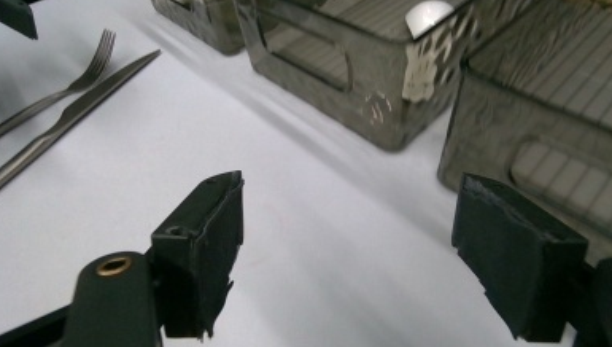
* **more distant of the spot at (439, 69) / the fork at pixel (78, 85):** fork at pixel (78, 85)
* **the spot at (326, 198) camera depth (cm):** 19.9
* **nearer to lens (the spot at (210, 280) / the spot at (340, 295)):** spot at (210, 280)
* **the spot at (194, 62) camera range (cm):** 30.6
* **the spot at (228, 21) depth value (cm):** 28.3
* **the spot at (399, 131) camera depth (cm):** 19.8
